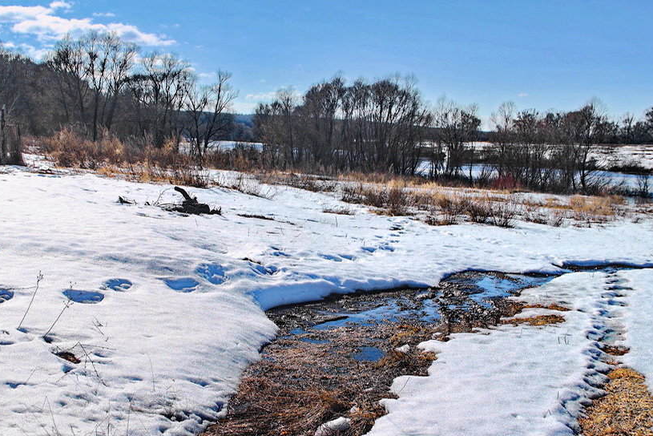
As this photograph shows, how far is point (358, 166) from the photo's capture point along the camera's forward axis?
41657 millimetres

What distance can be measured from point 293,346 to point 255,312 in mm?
894

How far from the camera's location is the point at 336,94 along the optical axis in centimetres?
5276

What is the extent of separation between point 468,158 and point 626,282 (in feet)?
124

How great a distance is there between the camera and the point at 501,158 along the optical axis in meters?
38.1

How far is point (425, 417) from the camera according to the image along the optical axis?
3.19 meters

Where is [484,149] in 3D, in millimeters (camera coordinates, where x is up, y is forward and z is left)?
(5826, 41458, -13381)

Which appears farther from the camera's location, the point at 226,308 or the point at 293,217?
the point at 293,217

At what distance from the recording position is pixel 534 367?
4.08 m

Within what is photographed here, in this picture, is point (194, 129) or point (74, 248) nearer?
point (74, 248)

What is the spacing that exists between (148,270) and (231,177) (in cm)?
1175

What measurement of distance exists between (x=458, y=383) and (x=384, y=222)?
861 centimetres

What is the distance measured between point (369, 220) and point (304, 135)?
1523 inches

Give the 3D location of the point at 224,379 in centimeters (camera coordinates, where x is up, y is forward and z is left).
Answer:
(-126, 367, 79)

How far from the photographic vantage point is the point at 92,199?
907 cm

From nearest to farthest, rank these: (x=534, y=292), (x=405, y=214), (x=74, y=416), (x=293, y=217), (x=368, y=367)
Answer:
(x=74, y=416)
(x=368, y=367)
(x=534, y=292)
(x=293, y=217)
(x=405, y=214)

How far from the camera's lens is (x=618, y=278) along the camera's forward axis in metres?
7.72

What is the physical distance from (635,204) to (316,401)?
2415 cm

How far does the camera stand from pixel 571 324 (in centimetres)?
533

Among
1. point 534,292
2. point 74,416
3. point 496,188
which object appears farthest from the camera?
point 496,188

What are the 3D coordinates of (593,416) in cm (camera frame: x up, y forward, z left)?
(-133, 329, -179)

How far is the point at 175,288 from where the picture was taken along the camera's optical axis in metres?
5.33
